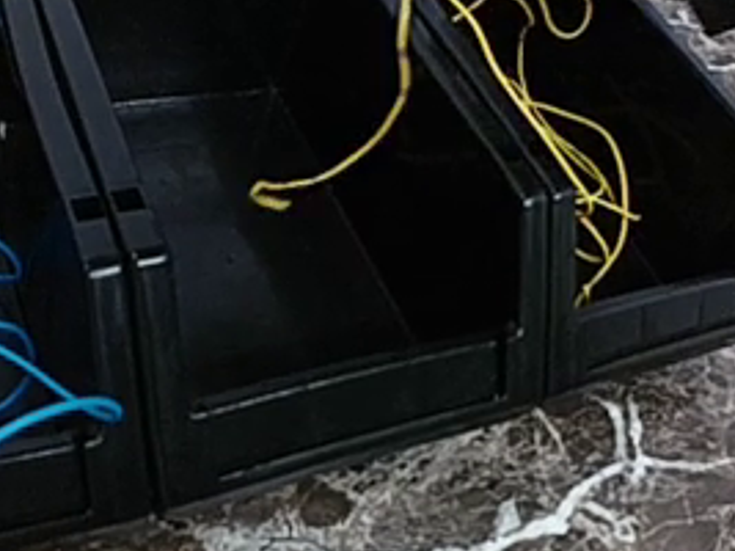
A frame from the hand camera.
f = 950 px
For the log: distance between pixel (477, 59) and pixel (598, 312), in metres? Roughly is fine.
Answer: About 0.09 m, straight-line.
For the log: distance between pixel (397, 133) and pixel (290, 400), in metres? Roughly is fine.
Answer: About 0.11 m, straight-line.
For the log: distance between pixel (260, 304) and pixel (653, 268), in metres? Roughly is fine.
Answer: About 0.17 m, straight-line.
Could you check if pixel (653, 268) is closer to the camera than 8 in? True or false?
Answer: false
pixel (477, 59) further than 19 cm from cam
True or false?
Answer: true
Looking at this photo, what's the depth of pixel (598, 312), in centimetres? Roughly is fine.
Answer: It's roughly 29 cm from the lens.
